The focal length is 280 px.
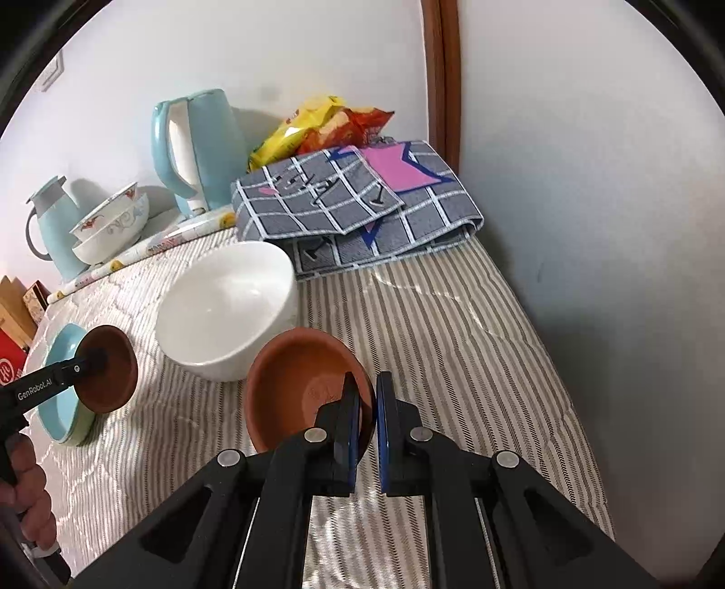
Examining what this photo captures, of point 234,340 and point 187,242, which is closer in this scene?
point 234,340

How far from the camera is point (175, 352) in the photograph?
16.0 cm

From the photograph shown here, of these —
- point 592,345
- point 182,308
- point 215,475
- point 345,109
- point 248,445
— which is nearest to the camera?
point 215,475

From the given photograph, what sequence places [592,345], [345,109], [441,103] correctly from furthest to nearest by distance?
[441,103] → [345,109] → [592,345]

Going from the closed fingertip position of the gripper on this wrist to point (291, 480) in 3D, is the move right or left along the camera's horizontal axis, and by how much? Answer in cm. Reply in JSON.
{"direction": "left", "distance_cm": 2.0}

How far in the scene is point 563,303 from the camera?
302 mm

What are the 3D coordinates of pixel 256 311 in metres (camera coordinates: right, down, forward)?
(-0.094, 0.002, 0.224)

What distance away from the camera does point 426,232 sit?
0.262 metres

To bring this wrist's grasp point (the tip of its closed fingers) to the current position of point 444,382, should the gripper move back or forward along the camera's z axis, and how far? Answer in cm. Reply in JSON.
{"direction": "forward", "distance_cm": 6.0}

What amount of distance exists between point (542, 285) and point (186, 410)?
1.466 feet

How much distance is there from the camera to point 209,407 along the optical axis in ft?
0.609

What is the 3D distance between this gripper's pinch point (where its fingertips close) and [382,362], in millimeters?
75

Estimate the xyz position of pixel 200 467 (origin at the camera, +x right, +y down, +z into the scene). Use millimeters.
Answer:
(-123, 116, 153)

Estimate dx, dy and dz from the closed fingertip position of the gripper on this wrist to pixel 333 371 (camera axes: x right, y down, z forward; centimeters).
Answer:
(-1.7, -0.7, 0.1)

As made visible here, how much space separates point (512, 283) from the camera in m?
0.421

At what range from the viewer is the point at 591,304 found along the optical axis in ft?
0.815

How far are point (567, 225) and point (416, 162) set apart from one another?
20.0 centimetres

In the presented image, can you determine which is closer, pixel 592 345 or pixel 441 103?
pixel 592 345

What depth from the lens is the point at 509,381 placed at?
0.600 ft

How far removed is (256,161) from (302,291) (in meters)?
0.271

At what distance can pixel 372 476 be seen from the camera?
151 mm

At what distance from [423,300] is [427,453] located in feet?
0.589

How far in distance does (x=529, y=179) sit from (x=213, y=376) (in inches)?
16.44

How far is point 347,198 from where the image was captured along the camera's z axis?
11.52 inches

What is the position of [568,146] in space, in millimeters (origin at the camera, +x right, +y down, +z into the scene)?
(224, -181, 211)

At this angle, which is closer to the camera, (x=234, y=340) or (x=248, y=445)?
(x=248, y=445)

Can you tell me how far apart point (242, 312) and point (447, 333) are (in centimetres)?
17.4
